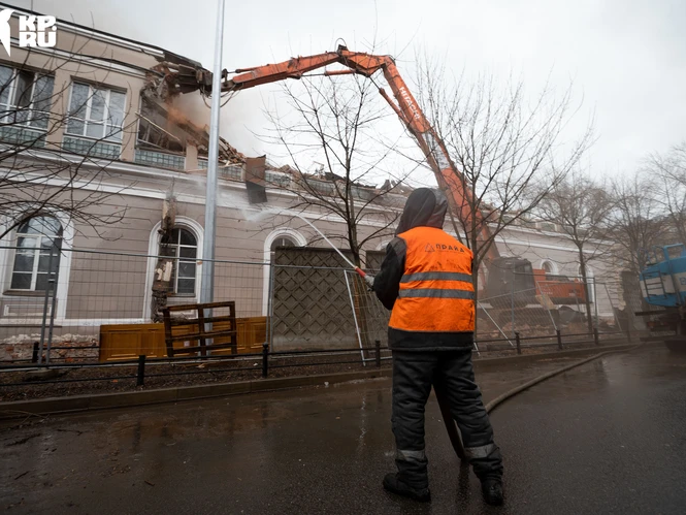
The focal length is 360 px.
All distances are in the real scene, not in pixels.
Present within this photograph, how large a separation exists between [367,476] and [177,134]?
44.9ft

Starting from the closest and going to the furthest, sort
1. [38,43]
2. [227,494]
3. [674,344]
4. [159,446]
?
[227,494]
[159,446]
[38,43]
[674,344]

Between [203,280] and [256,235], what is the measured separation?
17.7 feet

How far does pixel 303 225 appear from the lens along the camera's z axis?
13048 mm

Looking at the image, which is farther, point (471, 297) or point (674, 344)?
point (674, 344)

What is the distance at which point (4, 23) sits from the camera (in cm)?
856

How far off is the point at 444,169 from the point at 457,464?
7.50 m

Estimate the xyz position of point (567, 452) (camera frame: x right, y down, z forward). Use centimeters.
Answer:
(178, 154, 285)

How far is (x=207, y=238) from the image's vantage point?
7.29 m

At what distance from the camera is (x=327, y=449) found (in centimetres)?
308

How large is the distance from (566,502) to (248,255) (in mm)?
11064

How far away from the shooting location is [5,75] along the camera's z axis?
36.0ft

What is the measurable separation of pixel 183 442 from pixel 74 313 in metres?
5.23

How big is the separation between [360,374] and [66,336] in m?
5.84

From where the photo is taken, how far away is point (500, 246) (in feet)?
59.1

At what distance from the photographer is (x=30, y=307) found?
6.77 m

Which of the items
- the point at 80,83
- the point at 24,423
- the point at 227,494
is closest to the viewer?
the point at 227,494

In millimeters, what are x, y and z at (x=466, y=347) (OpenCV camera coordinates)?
(824, 597, 2400)

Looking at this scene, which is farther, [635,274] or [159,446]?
[635,274]

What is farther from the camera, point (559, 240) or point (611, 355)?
point (559, 240)

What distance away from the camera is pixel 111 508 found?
2186 mm

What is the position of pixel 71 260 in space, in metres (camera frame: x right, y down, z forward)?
(-5.38, 0.06, 7.12)

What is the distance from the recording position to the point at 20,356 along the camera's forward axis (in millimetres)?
6759
